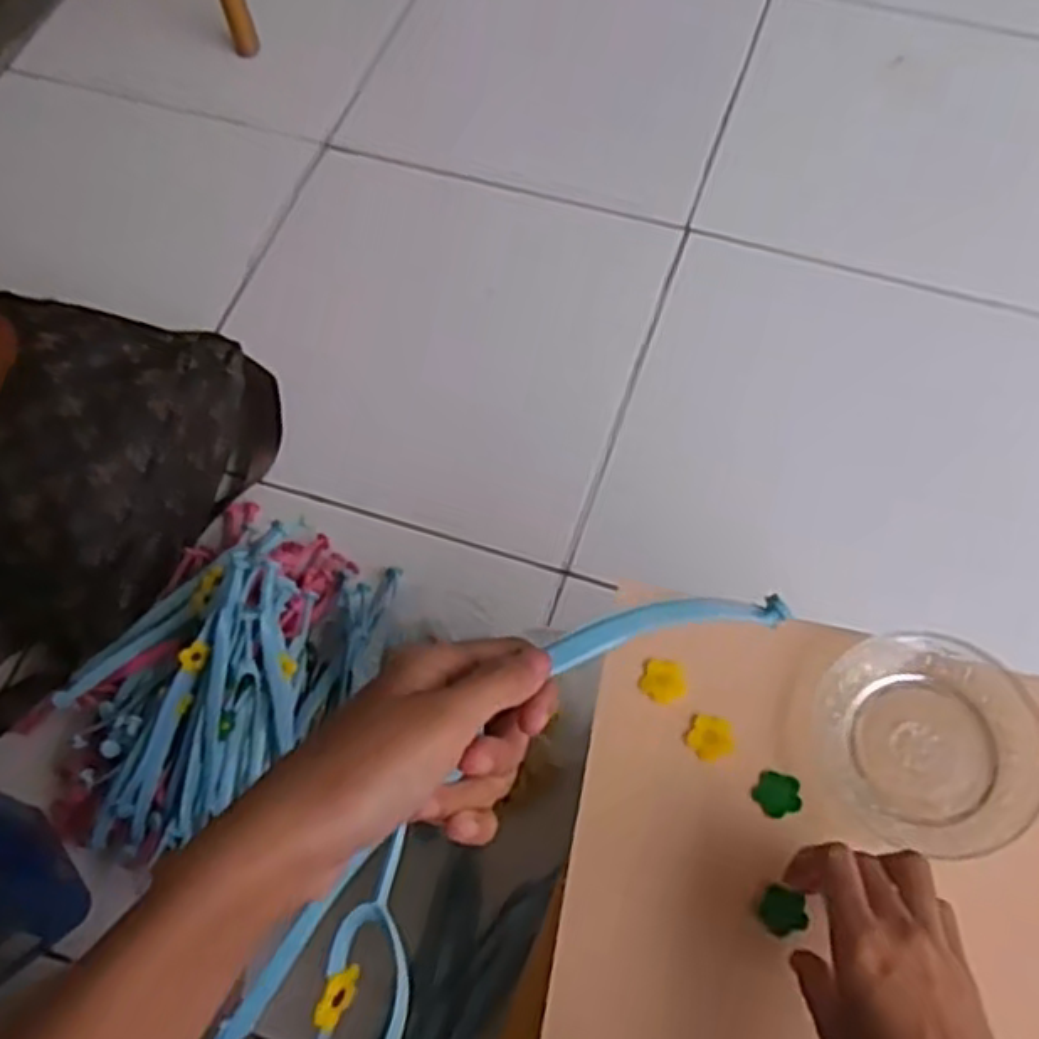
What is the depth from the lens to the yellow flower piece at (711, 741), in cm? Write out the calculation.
Edges: (683, 737), (733, 737)
Physical size parallel to the image plane ≈ 2.6 cm
Size in pixels = 733 − 683 = 50 px
Focal length ≈ 1030 px
Distance = focal length × physical size / size in pixels = 1030 × 2.6 / 50 = 53.6 cm
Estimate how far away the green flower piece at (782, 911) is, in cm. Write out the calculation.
Edges: (781, 884), (781, 939)
Physical size parallel to the image plane ≈ 2.6 cm
Size in pixels = 939 − 884 = 55 px
Distance = focal length × physical size / size in pixels = 1030 × 2.6 / 55 = 48.7 cm
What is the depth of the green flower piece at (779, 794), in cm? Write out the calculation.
Edges: (750, 795), (800, 795)
Physical size parallel to the image plane ≈ 2.6 cm
Size in pixels = 800 − 750 = 50 px
Distance = focal length × physical size / size in pixels = 1030 × 2.6 / 50 = 53.6 cm
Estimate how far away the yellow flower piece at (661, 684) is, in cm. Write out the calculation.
Edges: (638, 681), (685, 681)
Physical size parallel to the image plane ≈ 2.6 cm
Size in pixels = 685 − 638 = 47 px
Distance = focal length × physical size / size in pixels = 1030 × 2.6 / 47 = 57.0 cm
